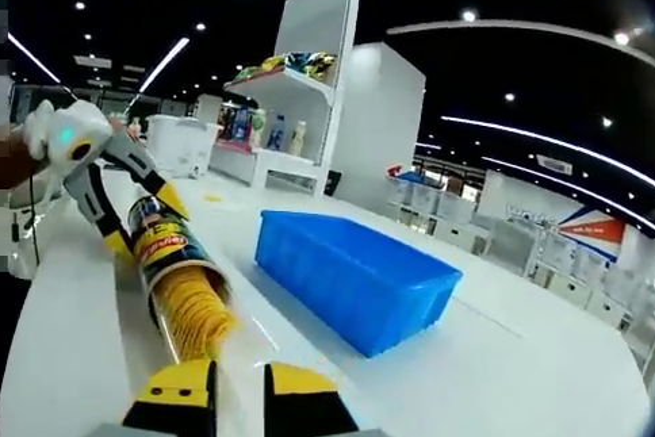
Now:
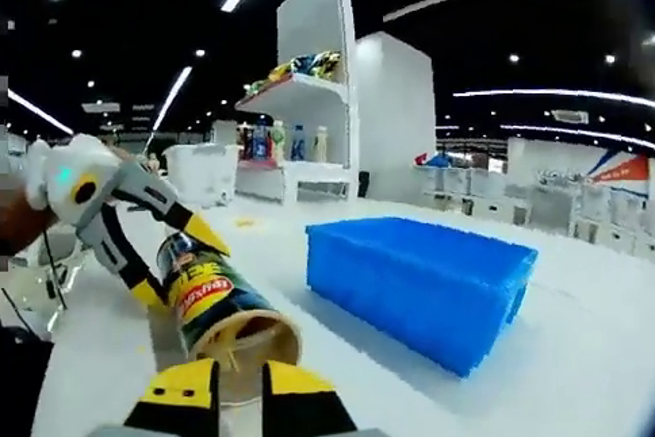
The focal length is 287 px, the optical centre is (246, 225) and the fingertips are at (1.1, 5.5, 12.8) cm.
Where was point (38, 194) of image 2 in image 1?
[39, 147]
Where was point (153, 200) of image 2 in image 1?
[134, 165]
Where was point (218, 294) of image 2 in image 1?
[175, 246]
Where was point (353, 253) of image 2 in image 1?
[298, 241]
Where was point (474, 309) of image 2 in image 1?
[391, 306]
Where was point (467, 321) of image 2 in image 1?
[383, 315]
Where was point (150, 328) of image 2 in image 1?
[115, 270]
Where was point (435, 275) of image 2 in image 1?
[364, 272]
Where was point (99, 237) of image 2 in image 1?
[83, 190]
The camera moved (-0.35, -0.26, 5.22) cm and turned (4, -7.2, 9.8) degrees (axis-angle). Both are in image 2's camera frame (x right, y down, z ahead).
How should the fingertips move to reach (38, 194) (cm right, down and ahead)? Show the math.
Match in image 1: (39, 147)
Lens distortion: too large to triangulate
Depth by eye ~ 20.0 cm
Right of the camera ~ -18.1 cm
Down from the camera ~ -2.7 cm
Offset = (right, down, depth) - fingertips = (-18.1, -2.7, 20.0) - (1.1, 5.5, 12.8) = (-19.2, -8.2, 7.2) cm
Between the fingers? no
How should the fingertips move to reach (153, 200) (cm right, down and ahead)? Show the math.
Match in image 1: (134, 165)
Lens distortion: too large to triangulate
Depth by eye ~ 26.5 cm
Right of the camera ~ -8.9 cm
Down from the camera ~ -2.4 cm
Offset = (right, down, depth) - fingertips = (-8.9, -2.4, 26.5) - (1.1, 5.5, 12.8) = (-10.0, -7.9, 13.7) cm
Between the fingers? no
